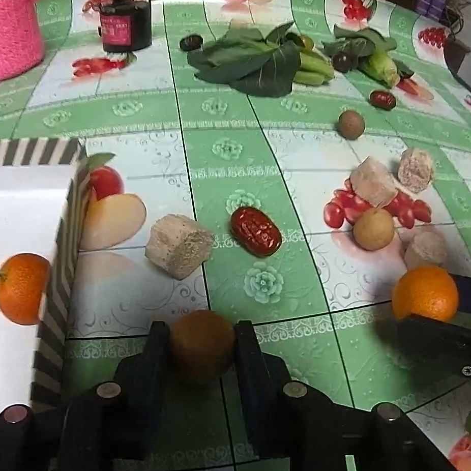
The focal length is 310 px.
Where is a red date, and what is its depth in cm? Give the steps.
Location: (255, 231)
Endpoints: (234, 211), (275, 252)
Size in pixels = √((275 - 234)² + (252 - 211)²) = 58 px
Real size ≈ 2.8 cm
Depth = focal length × real size / size in pixels = 310 × 2.8 / 58 = 15.0 cm
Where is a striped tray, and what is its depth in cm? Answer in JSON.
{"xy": [58, 282], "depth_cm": 11.6}
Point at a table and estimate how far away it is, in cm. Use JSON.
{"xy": [318, 155], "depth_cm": 20.3}
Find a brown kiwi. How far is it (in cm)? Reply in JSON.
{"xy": [202, 343], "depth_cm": 10.6}
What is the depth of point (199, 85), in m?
0.245
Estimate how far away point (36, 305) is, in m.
0.111
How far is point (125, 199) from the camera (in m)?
0.173
